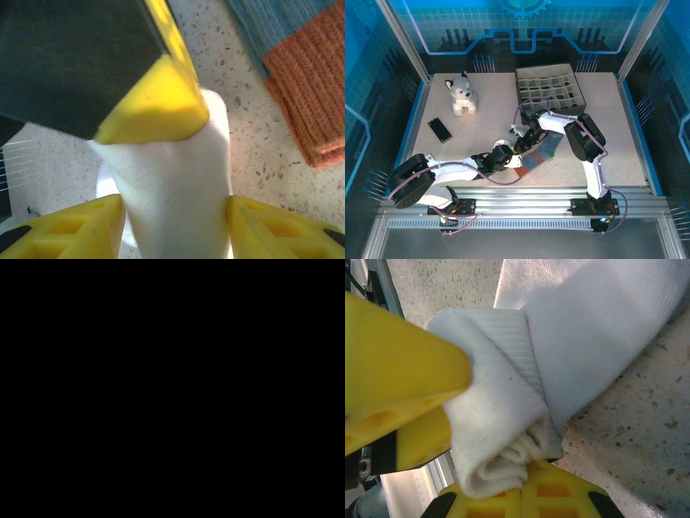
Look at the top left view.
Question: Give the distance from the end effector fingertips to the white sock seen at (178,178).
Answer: 2.3 cm

